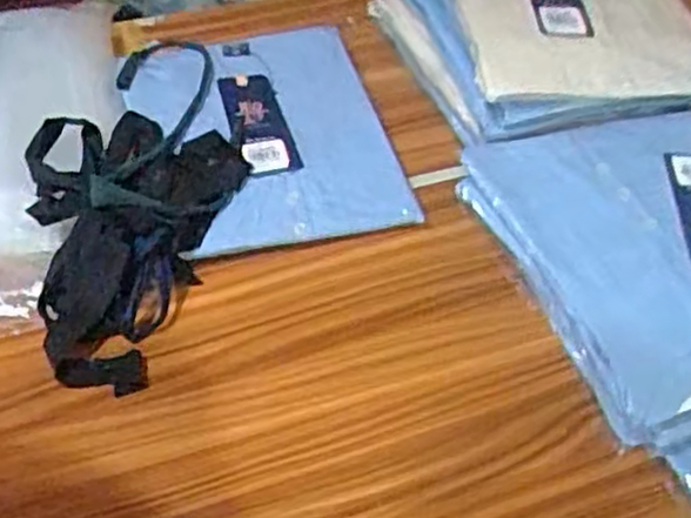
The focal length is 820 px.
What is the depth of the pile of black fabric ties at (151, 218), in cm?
65.4
